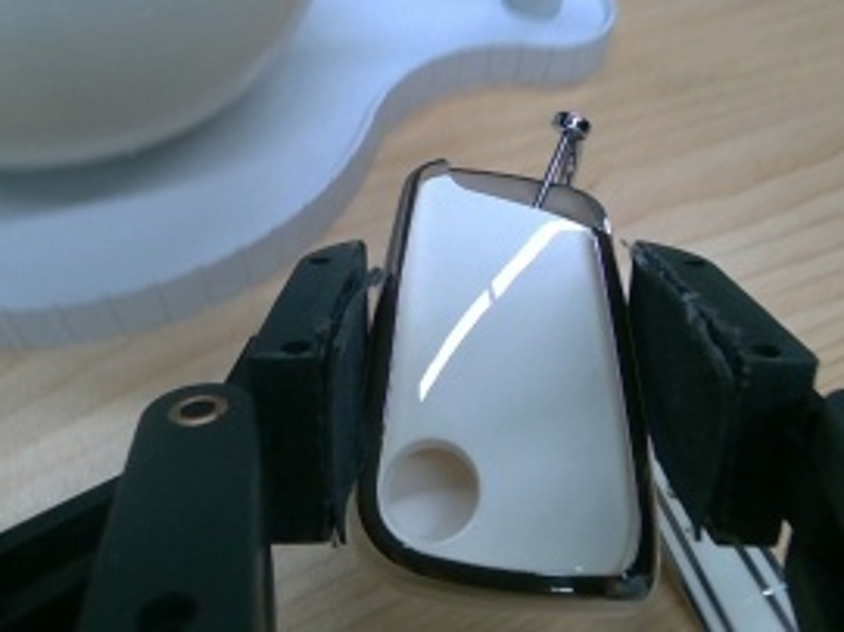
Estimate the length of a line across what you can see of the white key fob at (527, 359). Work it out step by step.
Real size ≈ 3.6 cm
Opposite edges: (372, 359), (633, 359)
Apparent size = 633 - 372 = 261 px
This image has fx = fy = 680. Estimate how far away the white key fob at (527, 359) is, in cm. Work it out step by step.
Depth = focal length × real size / apparent size = 680 × 3.6 / 261 = 9.4 cm
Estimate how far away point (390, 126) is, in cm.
20.3
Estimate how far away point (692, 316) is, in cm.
8.2
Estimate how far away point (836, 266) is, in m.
0.19
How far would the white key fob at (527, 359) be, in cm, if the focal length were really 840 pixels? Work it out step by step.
Depth = focal length × real size / apparent size = 840 × 3.6 / 261 = 11.6 cm
